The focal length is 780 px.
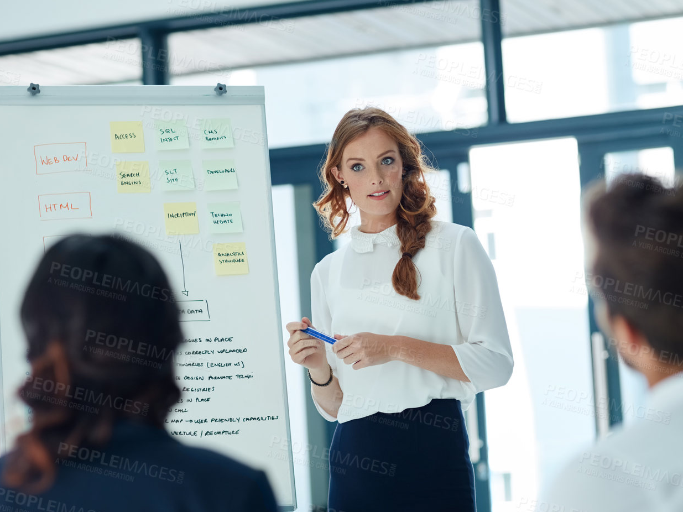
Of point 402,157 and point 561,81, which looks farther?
point 561,81

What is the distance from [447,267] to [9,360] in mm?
1288

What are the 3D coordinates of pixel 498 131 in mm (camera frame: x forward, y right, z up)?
(3325, 674, 537)

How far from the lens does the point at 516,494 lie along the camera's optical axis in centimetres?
335

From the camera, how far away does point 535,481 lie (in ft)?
11.0

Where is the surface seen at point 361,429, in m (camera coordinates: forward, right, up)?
(1.96, 0.05, -0.43)

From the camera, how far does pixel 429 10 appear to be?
11.4 ft

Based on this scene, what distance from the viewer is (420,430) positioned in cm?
192

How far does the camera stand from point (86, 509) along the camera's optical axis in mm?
978

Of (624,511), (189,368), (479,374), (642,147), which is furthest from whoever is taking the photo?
(642,147)

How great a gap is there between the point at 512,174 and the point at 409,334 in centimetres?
158

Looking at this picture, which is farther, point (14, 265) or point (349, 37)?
point (349, 37)

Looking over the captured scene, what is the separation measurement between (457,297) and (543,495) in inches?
46.0

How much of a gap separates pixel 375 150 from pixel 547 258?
1.51m

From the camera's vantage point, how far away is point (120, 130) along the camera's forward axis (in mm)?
2405

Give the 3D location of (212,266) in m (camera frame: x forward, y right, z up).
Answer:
(2.35, -0.38, -0.03)

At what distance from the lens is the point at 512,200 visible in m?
3.36

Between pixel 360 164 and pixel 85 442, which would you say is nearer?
pixel 85 442

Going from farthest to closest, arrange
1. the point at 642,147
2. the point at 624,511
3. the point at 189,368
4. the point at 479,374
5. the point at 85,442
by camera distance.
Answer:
the point at 642,147 → the point at 189,368 → the point at 479,374 → the point at 85,442 → the point at 624,511

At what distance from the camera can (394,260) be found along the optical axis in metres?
2.06

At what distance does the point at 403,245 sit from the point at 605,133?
5.25 feet

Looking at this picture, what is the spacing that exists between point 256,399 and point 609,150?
189 cm

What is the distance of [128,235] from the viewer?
2.34 metres
